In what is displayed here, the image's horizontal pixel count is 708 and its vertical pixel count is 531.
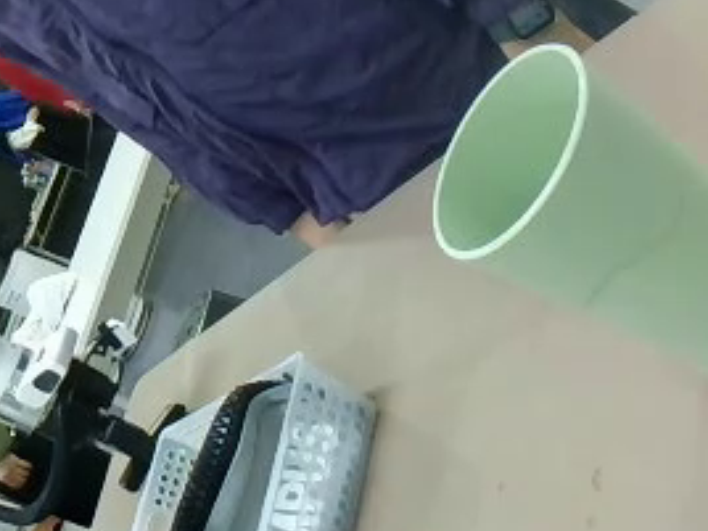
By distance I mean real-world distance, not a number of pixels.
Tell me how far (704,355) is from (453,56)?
47.1 cm

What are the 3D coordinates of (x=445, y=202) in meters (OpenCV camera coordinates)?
(0.036, -0.025, 0.370)

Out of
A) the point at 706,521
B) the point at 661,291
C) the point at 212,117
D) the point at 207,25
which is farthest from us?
the point at 212,117

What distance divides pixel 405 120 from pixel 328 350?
8.28 inches

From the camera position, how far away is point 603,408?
48.5 centimetres

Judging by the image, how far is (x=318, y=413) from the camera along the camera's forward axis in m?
0.665

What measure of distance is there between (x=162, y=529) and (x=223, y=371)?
0.240 metres

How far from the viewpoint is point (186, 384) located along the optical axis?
114.2cm

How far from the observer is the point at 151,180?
2222 mm

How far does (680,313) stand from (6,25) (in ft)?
2.264

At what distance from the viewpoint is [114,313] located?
2077mm

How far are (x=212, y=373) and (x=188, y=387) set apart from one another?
3.09 inches

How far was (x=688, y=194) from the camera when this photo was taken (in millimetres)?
338

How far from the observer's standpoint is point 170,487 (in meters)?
0.857

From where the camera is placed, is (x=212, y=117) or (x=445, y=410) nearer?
(x=445, y=410)

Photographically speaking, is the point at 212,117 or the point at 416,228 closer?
the point at 416,228

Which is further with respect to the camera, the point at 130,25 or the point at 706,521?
the point at 130,25

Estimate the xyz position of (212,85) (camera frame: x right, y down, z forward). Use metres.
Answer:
(-0.116, -0.154, 0.798)

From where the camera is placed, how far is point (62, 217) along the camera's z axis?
5356 millimetres

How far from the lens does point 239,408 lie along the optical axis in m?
0.659

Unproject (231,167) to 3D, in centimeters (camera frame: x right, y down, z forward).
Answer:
(-11.4, -9.3, 89.4)

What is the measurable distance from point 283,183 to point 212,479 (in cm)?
34.6

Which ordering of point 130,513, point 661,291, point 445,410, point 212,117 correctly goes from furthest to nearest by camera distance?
point 130,513 > point 212,117 > point 445,410 > point 661,291
